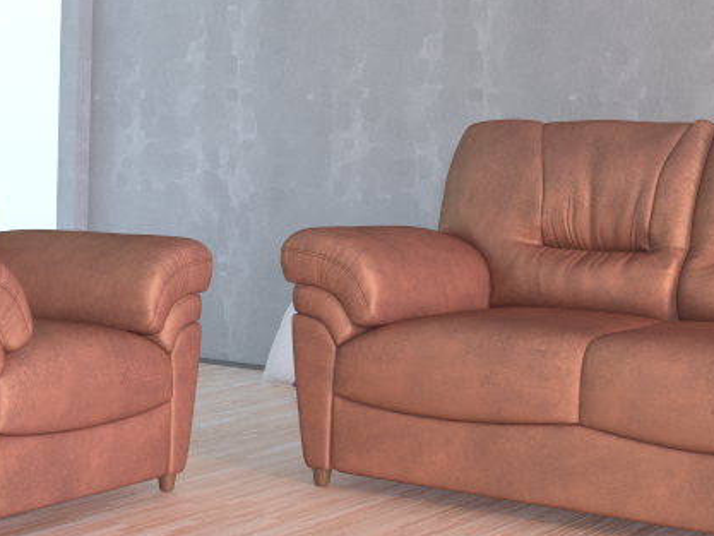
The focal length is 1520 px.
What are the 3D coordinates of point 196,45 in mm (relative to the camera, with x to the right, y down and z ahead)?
(-646, -892, 6077)

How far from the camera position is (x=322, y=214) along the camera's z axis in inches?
229

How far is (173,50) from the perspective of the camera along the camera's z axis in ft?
20.1

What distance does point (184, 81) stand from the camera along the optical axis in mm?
6113

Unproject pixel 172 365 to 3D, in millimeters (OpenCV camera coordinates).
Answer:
(-443, 234, 3611)

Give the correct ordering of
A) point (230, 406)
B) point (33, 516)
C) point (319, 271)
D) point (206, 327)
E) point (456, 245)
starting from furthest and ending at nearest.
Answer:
point (206, 327) → point (230, 406) → point (456, 245) → point (319, 271) → point (33, 516)

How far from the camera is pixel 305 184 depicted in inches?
230

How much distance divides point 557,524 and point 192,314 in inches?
39.1

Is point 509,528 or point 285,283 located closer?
point 509,528

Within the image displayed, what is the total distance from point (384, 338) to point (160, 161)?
2.70 meters

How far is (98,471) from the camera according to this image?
3396 millimetres

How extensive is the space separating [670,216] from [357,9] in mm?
2012

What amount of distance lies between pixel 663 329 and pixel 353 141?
232cm

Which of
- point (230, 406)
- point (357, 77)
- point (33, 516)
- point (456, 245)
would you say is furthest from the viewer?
point (357, 77)

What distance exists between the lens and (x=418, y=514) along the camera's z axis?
3.60m

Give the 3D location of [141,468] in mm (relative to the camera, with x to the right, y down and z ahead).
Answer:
(-508, 472, 3540)

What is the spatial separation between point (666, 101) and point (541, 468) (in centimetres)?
200

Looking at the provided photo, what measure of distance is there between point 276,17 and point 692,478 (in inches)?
121

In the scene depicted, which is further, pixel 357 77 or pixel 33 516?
pixel 357 77

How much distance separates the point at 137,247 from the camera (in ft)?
11.9

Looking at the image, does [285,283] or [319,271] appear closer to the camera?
[319,271]

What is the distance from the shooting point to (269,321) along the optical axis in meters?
5.95

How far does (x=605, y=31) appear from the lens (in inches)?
206
